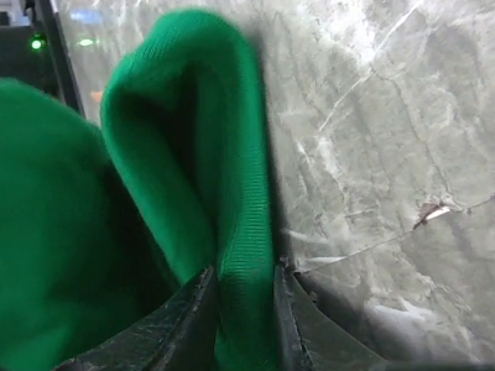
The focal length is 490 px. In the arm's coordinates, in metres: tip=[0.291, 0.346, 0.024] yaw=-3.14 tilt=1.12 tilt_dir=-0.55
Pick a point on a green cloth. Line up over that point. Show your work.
Green cloth: at (42, 259)
Spot straight below the gripper: (244, 279)
Gap right in the picture ≈ -0.028 m
Gap up in the picture ≈ 0.008 m
Picture right, in the arm's axes = (cos(yaw), sin(yaw)) = (cos(-3.14), sin(-3.14)) = (-1.000, -0.002)
Picture up, in the arm's axes = (-sin(yaw), cos(yaw)) = (0.002, -1.000)
Move = gap right × picture right + gap up × picture up = -0.028 × (-1.000, -0.002) + 0.008 × (0.002, -1.000) = (0.028, -0.008) m
Goal = tip + move = (0.291, 0.346) + (0.028, -0.008) = (0.319, 0.338) m
Distance to move = √(0.028² + (-0.008)²) = 0.029 m
Already lined up (within 0.02 m)? 0.029 ≥ 0.02, so no
